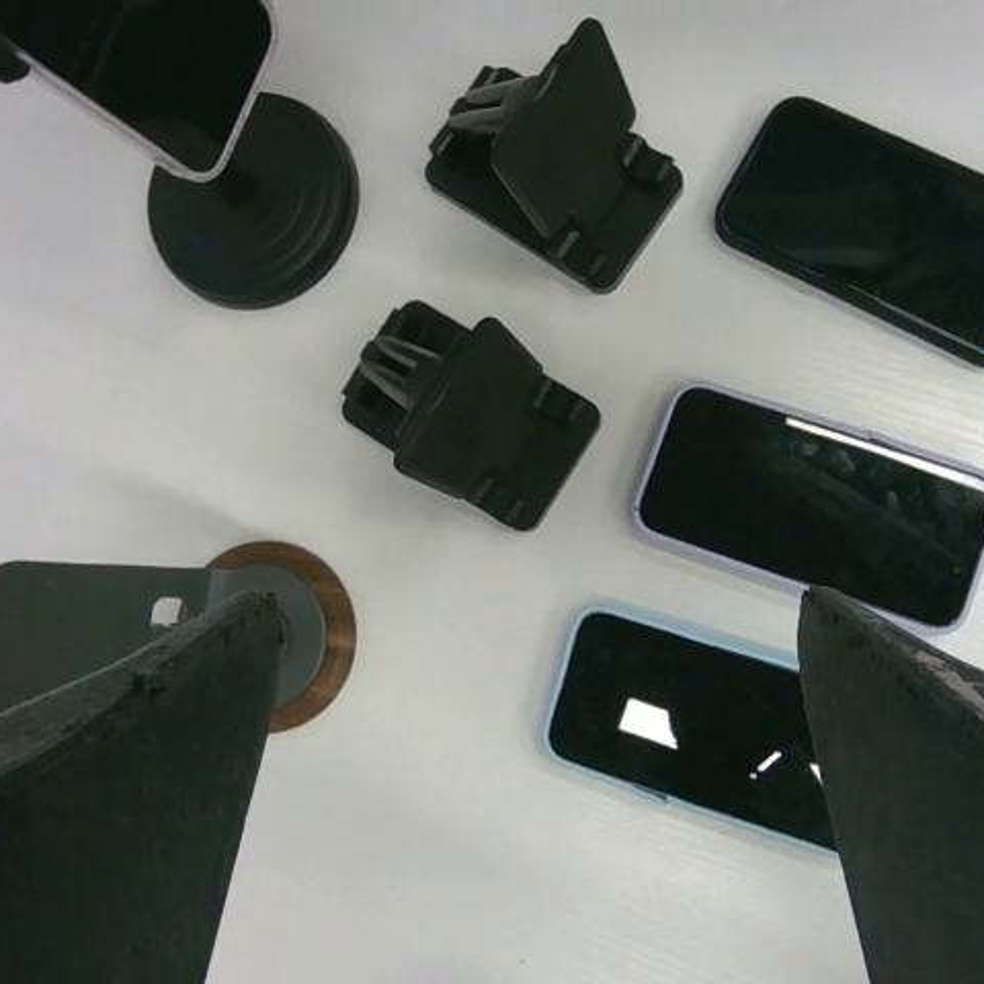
the black folding phone stand at column 542, row 162 left/right from fingers - right: 2 millimeters
the copper-rimmed disc left or right of hand - left
remaining stroke from the gripper tips to the copper-rimmed disc - 176 millimeters
the black folding phone stand at column 542, row 162 depth estimate - 356 millimeters
